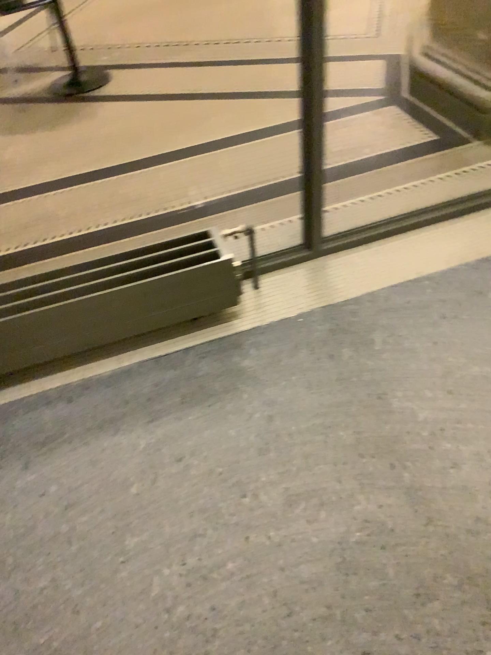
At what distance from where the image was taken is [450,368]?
1.69 metres

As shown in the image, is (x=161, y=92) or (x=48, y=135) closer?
(x=48, y=135)

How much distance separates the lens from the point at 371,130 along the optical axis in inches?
116

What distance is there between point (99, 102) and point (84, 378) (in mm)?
2556

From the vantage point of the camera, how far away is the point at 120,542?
4.55ft

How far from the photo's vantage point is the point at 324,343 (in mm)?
1827

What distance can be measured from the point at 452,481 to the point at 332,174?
1654 mm

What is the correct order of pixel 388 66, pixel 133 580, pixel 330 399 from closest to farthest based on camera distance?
pixel 133 580 < pixel 330 399 < pixel 388 66

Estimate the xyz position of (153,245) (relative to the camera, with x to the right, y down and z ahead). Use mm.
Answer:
(-328, -270, 1951)

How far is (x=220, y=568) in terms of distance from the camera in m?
1.32

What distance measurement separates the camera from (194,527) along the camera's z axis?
1.40 metres

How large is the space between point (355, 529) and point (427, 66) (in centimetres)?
256

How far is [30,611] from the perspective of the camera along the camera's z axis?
1.29 metres

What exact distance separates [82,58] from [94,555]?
13.8ft

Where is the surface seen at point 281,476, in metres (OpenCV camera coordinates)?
(0.10, 0.43, 1.49)

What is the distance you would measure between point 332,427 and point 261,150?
1810 mm

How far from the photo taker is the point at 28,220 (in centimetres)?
263

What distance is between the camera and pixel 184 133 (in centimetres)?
316

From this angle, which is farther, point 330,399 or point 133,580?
point 330,399

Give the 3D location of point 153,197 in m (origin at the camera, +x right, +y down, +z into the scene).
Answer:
(-0.45, -0.61, 2.67)

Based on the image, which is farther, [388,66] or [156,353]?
[388,66]

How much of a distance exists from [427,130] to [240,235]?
1.41 meters

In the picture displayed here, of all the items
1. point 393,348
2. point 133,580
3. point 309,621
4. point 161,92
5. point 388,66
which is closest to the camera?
point 309,621
